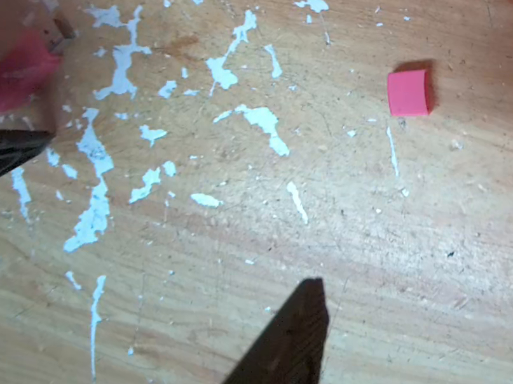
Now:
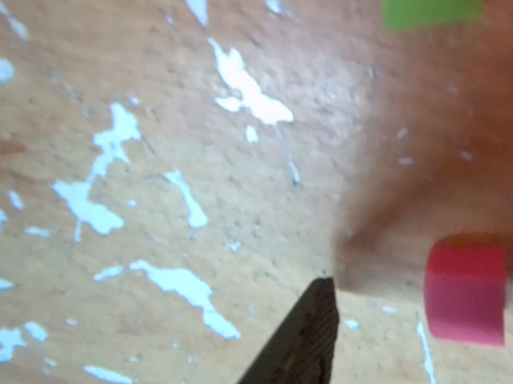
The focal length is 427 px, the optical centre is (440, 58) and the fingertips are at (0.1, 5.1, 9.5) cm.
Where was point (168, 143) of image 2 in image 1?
[269, 28]
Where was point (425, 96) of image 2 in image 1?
out of view
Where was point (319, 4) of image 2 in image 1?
out of view
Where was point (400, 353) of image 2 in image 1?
[378, 153]
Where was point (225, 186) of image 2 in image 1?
[293, 50]
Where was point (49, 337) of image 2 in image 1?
[176, 172]
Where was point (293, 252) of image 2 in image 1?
[323, 87]
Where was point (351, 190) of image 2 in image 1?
[353, 44]
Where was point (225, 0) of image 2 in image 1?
out of view
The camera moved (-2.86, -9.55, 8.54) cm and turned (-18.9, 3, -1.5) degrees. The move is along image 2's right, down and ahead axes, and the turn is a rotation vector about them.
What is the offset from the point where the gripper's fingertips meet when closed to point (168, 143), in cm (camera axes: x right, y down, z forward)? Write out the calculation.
Same point in image 1: (269, 28)
Lens distortion: small
With the camera's turn undone = (269, 28) rotated by (18.9, -3, 1.5) degrees = (229, -131)
Disparity in y = -131 - 143 = -274 px
Pixels from centre = -131 - 58 = -189 px
Depth = (focal length · move down - pixels from centre · move ahead) / disparity = (427 · (-9.55) - (-189) · 8.54) / (-274) = (-4077.85 - (-1614.06)) / (-274) = -2463.79 / (-274) = 9.0 cm
Right of the camera = (x - centre x) · depth / focal length = (168 - 440) · 9.0 / 427 = -5.7 cm
Down from the camera = (y - centre y) · depth / focal length = (143 - 58) · 9.0 / 427 = 1.8 cm
From the fingertips = (right, down, depth) - fingertips = (-5.7, 1.8, 9.0) - (0.1, 5.1, 9.5) = (-5.8, -3.3, -0.5) cm
Is that point where the fingertips would close? no
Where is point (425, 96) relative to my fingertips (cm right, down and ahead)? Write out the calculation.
Same point in image 1: out of view, so can't triangulate
Depth ≈ 8.4 cm
Right of the camera = (x - centre x) · depth / focal length = (425 - 440) · 8.4 / 427 = -0.3 cm
Down from the camera = (y - centre y) · depth / focal length = (96 - 58) · 8.4 / 427 = 0.7 cm
From the fingertips = (right, down, depth) - fingertips = (-0.3, 0.7, 8.4) - (0.1, 5.1, 9.5) = (-0.4, -4.4, -1.1) cm
Is that point where the fingertips would close? no
